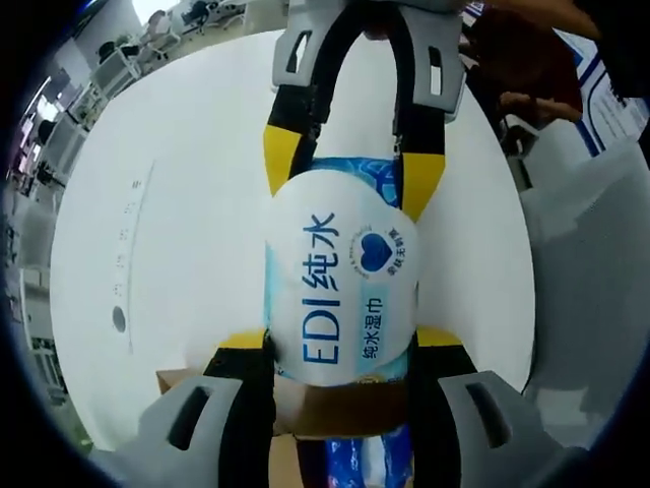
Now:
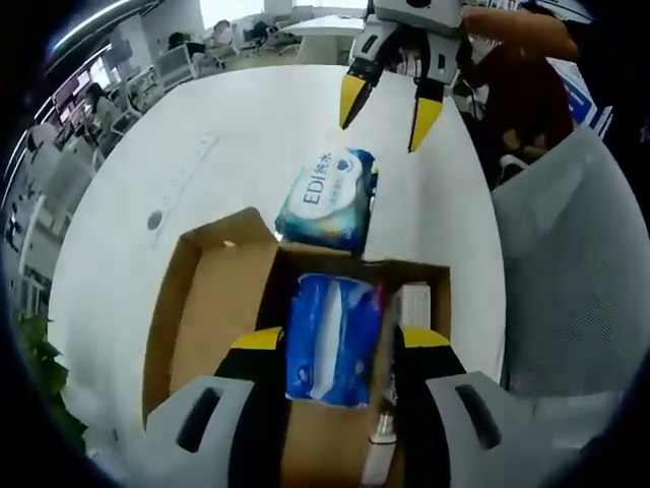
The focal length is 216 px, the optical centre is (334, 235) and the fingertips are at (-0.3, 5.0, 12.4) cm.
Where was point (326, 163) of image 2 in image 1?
[329, 250]
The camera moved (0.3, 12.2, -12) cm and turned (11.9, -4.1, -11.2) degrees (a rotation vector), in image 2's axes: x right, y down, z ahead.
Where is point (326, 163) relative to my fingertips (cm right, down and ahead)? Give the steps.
Match in image 1: (329, 250)
Lens distortion: small
Corrected for the turn = (329, 250) rotated by (-11.9, 4.1, 11.2) degrees = (337, 296)
Disparity in y = 296 − 163 = 133 px
Pixels from centre = 296 − 235 = 61 px
Depth = (focal length × move down − pixels from centre × move ahead) ÷ disparity = (216 × 12.2 − 61 × (-12)) ÷ 133 = (2635.2 − (-732)) ÷ 133 = 3367.2 ÷ 133 = 25.3 cm
Right of the camera ≈ -1.0 cm
Down from the camera ≈ -8.8 cm
From the fingertips = (right, down, depth) − fingertips = (-1.0, -8.8, 25.3) − (-0.3, 5.0, 12.4) = (-0.7, -13.8, 12.9) cm
Between the fingers? no
